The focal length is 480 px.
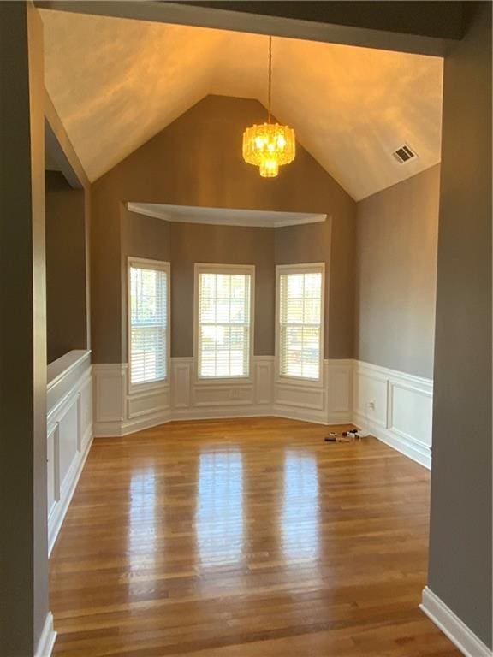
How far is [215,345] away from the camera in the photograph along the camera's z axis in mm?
6711

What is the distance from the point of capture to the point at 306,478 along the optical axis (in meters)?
4.40

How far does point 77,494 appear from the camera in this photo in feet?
13.1

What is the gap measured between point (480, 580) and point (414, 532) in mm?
1326

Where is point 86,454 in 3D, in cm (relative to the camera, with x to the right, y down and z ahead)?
(-165, 131, 496)

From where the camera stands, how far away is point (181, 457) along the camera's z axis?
4.99 metres

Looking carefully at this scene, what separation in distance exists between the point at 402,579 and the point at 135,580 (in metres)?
1.54

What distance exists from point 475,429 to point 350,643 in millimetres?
1162

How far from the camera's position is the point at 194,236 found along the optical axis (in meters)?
6.55

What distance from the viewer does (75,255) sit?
511 centimetres

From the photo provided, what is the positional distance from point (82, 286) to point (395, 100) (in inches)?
141

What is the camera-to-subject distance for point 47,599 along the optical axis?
2225 mm

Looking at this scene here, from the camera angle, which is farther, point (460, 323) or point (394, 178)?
point (394, 178)

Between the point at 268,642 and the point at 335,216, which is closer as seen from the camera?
the point at 268,642

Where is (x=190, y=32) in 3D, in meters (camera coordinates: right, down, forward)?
(-0.45, -2.36, 3.81)

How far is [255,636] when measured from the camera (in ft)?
7.47

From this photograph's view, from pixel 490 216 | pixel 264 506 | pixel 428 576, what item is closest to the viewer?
pixel 490 216

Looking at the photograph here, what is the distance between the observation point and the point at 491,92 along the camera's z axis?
2047 millimetres

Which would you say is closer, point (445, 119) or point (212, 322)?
point (445, 119)

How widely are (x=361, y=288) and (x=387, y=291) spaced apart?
2.10 feet

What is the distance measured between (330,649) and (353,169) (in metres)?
5.01

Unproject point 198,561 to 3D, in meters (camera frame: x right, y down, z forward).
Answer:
(-0.29, 1.44, 2.95)

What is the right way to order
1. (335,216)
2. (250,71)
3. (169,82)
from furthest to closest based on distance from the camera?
(335,216) > (250,71) > (169,82)
